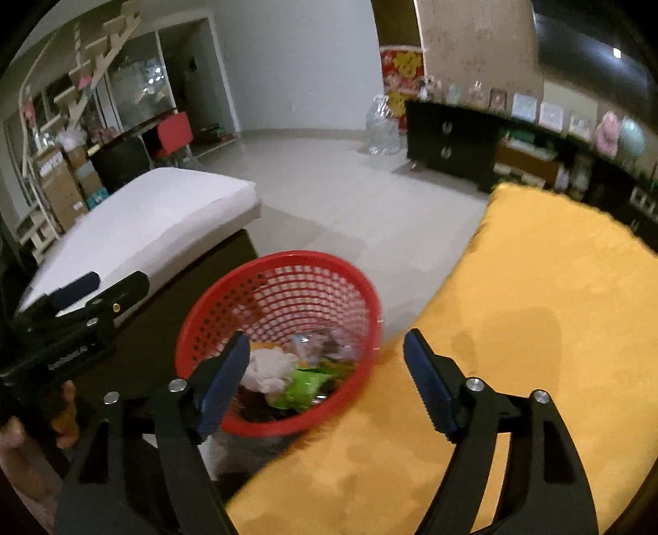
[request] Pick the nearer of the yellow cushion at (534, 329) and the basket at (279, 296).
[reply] The yellow cushion is nearer the lens.
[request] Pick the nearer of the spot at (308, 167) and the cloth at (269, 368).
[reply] The cloth at (269, 368) is nearer the lens.
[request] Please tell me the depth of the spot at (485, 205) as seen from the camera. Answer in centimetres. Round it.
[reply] 102 cm or so.
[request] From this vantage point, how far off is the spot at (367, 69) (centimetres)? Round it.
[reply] Approximately 146 cm.
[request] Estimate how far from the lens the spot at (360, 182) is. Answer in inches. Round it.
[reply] Close to 53 in.
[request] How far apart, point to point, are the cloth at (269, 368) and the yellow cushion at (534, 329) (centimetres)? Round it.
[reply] That's roughly 26 cm.
